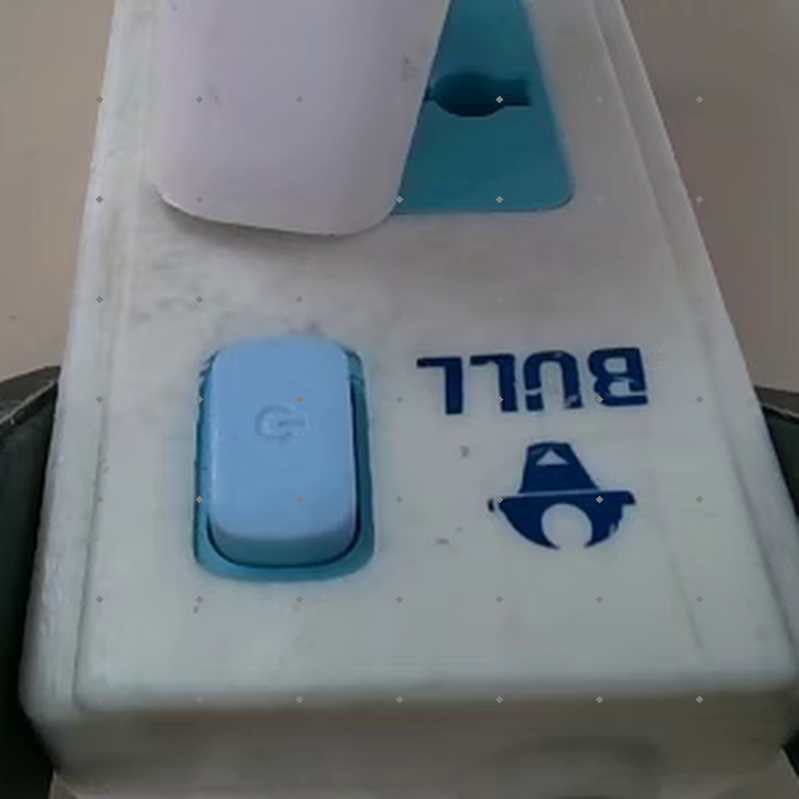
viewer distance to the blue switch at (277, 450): 77mm
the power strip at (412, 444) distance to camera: 81mm
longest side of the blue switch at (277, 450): 19mm
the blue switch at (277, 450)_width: 12mm
